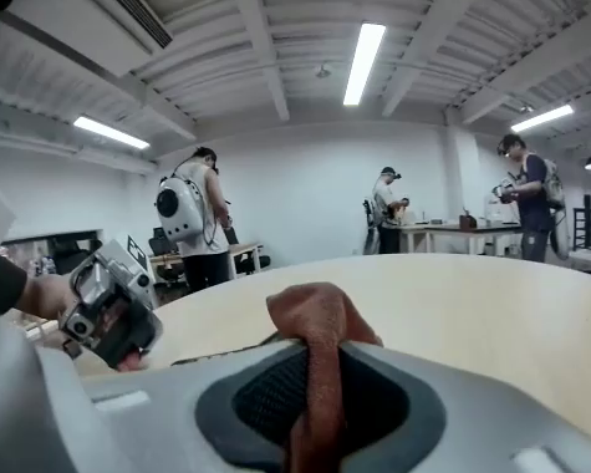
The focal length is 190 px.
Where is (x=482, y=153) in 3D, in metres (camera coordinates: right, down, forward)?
(3.739, -1.818, 2.586)

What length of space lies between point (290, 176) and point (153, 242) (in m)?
2.55

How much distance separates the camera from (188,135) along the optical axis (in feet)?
10.27

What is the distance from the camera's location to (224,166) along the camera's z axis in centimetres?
332.7

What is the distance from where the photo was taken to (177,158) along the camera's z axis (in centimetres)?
345.5

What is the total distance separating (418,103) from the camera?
2687 millimetres

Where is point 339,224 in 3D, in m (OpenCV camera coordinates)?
(0.734, -0.206, 3.122)

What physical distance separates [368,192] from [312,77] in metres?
2.00

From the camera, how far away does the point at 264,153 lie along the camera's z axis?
3.20m

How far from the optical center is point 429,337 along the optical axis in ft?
0.64

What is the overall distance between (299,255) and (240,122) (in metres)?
2.66

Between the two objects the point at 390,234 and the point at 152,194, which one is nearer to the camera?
the point at 390,234

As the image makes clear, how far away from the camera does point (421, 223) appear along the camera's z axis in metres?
2.58

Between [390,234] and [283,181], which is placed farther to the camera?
[283,181]

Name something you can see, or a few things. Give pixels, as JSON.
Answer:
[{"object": "fabric", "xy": [312, 303]}]

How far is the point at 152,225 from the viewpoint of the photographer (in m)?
3.59

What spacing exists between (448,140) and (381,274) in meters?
3.93

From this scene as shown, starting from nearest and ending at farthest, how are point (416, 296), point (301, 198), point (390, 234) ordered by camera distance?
point (416, 296), point (390, 234), point (301, 198)
